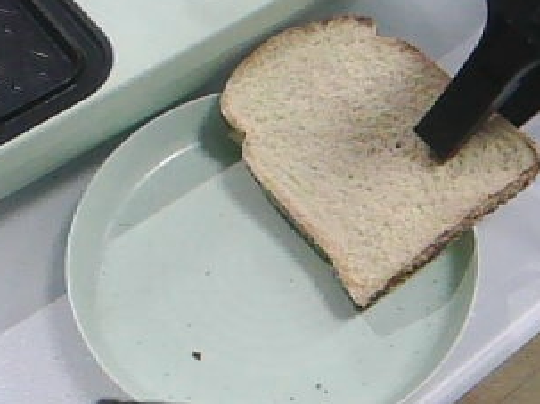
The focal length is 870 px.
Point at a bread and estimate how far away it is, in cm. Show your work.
Location: (323, 104)
Edges: (279, 206), (445, 74)
Size in the image = √((445 − 279)² + (206 − 74)²) = 212 px
Physical size ≈ 10.5 cm
Depth = focal length × physical size / size in the image = 870 × 10.5 / 212 = 43.1 cm
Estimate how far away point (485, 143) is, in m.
0.40
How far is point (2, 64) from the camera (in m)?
0.40
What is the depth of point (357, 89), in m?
0.42
